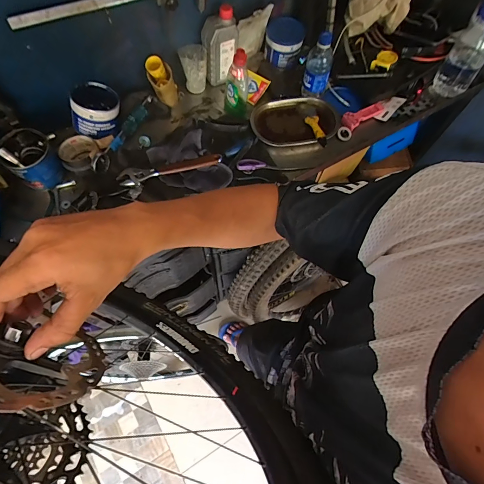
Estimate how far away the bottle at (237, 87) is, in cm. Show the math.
Edges: (240, 48), (235, 116)
Real span across the view ~ 17.2 cm
Span in the image = sqrt((240 - 235)**2 + (116 - 48)**2) = 68 px
Focal length ~ 320 px
Depth = focal length * real span / span in the image = 320 * 17.2 / 68 = 80.9 cm
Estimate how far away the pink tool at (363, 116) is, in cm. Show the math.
Edges: (342, 125), (382, 103)
Real span across the view ~ 12.1 cm
Span in the image = sqrt((382 - 342)**2 + (125 - 103)**2) = 46 px
Depth = focal length * real span / span in the image = 320 * 12.1 / 46 = 84.2 cm
